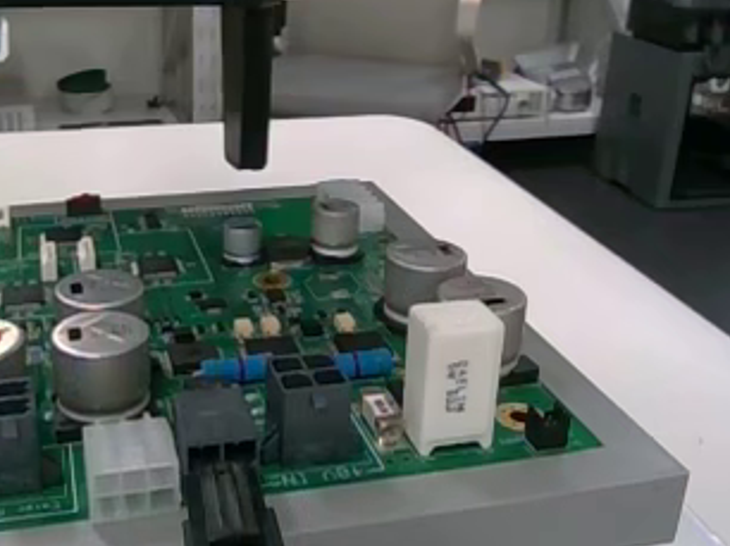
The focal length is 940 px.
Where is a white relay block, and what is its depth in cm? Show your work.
Position in the image: (452, 365)
Edges: (449, 443), (456, 300)
Apparent size = sqrt((456 - 449)^2 + (443 - 300)^2) = 143 px
Real size: about 2.5 cm
Depth = focal length * real size / apparent size = 940 * 2.5 / 143 = 16.4 cm
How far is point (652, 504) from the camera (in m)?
0.157
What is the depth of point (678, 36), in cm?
265.5
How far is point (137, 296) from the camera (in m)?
0.186
